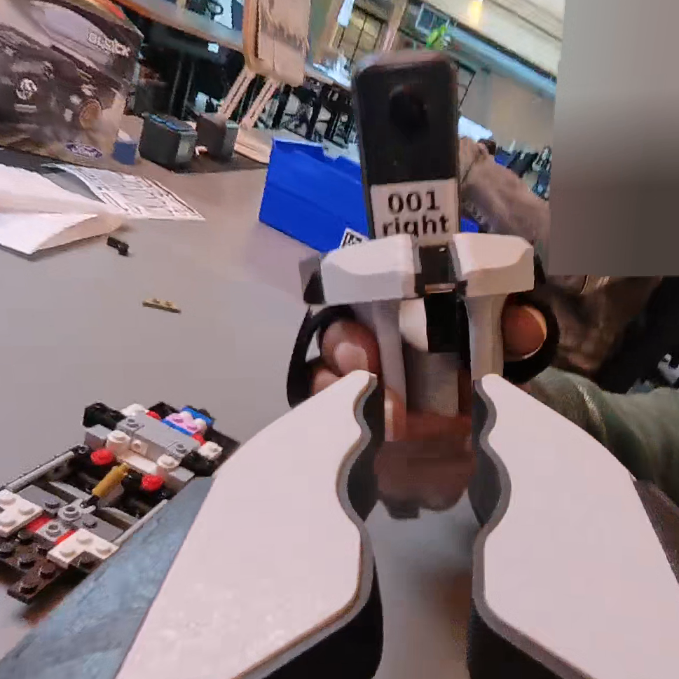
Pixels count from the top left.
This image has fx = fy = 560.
the spot at <164, 321> compared to the spot at <516, 492>, nearer: The spot at <516, 492>
sensor-to-spot at <375, 72> distance: 24.9 centimetres
sensor-to-spot at <82, 232> distance: 49.0 centimetres
depth to the spot at <637, 563>: 6.9 centimetres
the spot at <395, 85> camera depth: 25.1 centimetres
camera depth of the spot at <589, 405>: 31.6 centimetres
